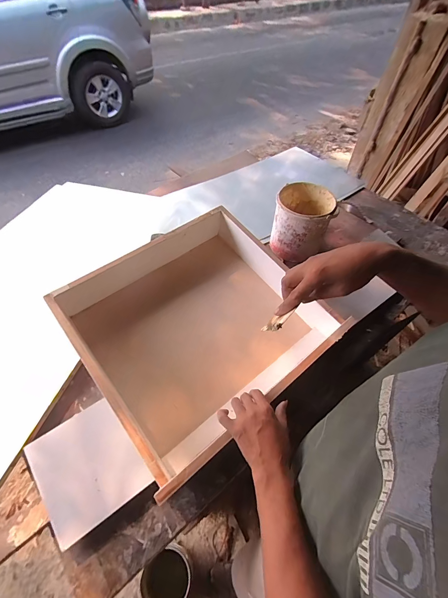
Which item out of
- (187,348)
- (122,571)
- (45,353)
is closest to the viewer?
(122,571)

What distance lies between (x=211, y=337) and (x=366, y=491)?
1.702 ft

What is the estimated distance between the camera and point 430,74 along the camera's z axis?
1595 mm

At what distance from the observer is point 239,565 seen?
676 millimetres

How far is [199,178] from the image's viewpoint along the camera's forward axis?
4.599ft

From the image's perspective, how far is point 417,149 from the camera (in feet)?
6.274

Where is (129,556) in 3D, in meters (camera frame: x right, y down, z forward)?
(-0.176, 0.478, 0.524)

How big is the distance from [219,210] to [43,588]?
1602 mm

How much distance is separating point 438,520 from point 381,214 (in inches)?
45.09

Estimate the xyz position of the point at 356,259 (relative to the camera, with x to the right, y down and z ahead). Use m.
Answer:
(0.180, -0.054, 0.385)

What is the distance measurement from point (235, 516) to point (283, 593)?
1113mm

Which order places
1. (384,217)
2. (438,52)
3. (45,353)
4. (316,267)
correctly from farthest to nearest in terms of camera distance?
1. (438,52)
2. (384,217)
3. (45,353)
4. (316,267)

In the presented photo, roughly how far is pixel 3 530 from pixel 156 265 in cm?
63.3

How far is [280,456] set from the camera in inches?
17.03

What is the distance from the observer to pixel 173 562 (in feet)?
3.367

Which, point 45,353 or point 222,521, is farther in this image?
point 222,521

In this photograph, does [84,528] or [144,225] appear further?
[144,225]

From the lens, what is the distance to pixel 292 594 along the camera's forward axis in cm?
32.5

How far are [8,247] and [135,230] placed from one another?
1.529 ft

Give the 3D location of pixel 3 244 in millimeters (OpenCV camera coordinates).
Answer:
(-821, -201, 1053)

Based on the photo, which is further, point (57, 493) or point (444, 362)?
point (57, 493)

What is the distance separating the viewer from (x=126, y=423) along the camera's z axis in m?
0.516

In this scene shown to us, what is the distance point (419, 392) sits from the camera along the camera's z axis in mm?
258
